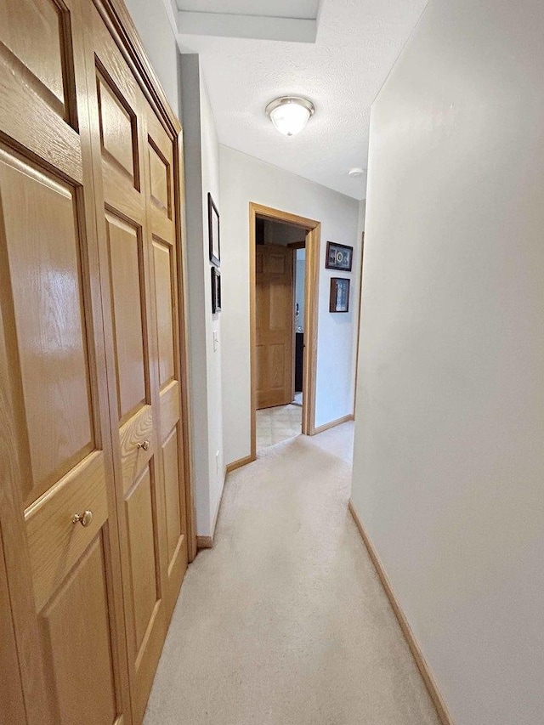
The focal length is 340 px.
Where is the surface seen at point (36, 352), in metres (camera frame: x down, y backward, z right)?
(-0.02, -0.58, -0.40)

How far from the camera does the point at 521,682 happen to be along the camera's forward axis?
31.3 inches

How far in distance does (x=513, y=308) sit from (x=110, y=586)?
4.00ft

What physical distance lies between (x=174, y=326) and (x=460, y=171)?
118cm

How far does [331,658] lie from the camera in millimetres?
1302

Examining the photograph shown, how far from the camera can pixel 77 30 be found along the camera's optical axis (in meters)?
0.68

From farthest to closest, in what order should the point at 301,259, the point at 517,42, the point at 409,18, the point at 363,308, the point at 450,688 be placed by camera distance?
the point at 301,259
the point at 363,308
the point at 409,18
the point at 450,688
the point at 517,42

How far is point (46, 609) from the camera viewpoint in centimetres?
62

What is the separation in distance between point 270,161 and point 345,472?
8.14 feet

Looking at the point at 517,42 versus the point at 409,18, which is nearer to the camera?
the point at 517,42

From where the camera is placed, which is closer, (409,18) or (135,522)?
(135,522)

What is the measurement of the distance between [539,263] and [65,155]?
102cm

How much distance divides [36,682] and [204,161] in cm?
189

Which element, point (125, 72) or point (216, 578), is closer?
point (125, 72)

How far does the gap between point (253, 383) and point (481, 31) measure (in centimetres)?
228

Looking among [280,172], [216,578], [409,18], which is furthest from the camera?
[280,172]

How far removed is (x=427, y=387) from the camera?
1.26 metres

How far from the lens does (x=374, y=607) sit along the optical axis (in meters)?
1.52

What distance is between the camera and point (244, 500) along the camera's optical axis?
91.5 inches

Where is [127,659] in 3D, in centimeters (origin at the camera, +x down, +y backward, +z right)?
(83, -95, -40)

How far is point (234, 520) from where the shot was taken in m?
2.11

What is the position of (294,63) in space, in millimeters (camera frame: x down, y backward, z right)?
(-1336, -1521, 101)

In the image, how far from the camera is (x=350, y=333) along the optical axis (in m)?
3.72
